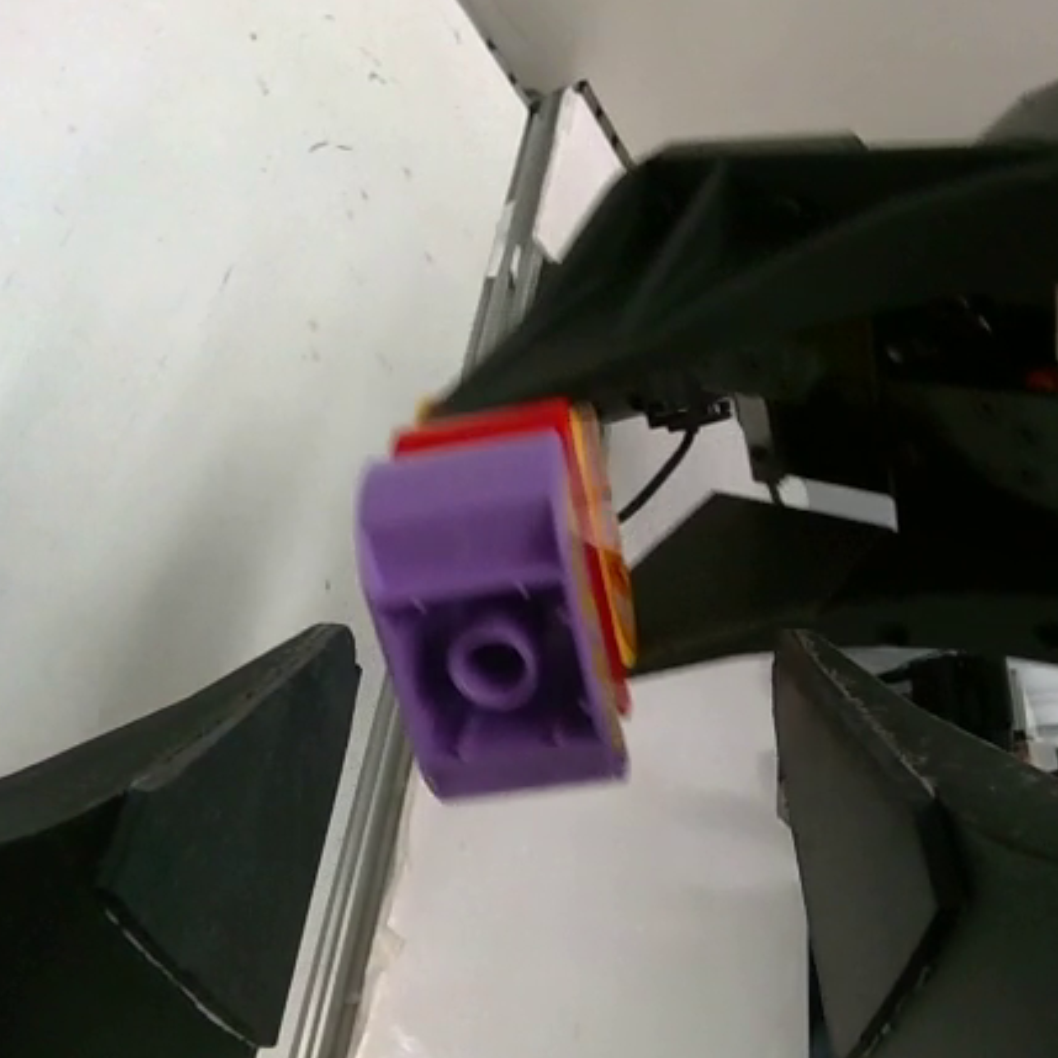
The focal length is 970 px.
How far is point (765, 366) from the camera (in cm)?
22.6
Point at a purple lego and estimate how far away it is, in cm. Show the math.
Location: (477, 598)
Edge pixels: (449, 449), (518, 787)
Span in pixels = sqrt((518 - 449)^2 + (787 - 449)^2) = 345 px
Physical span: about 5.7 cm
Depth = focal length * physical span / span in pixels = 970 * 5.7 / 345 = 16.0 cm
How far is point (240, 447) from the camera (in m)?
0.417
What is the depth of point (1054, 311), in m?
0.187
